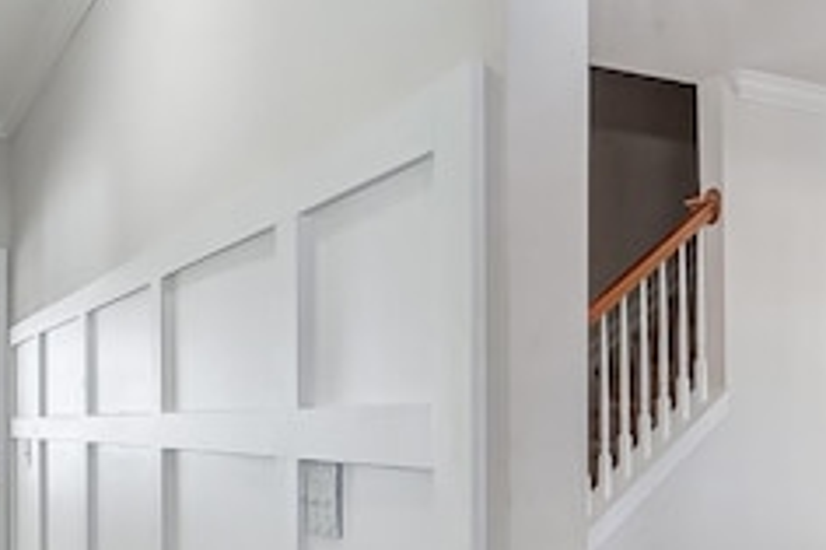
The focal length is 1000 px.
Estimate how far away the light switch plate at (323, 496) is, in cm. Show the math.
Opposite edges: (323, 462), (323, 539)
Actual size ≈ 13.5 cm
Size in the image = 539 - 462 = 77 px
Distance = focal length · actual size / size in the image = 1000 · 13.5 / 77 = 175.3 cm
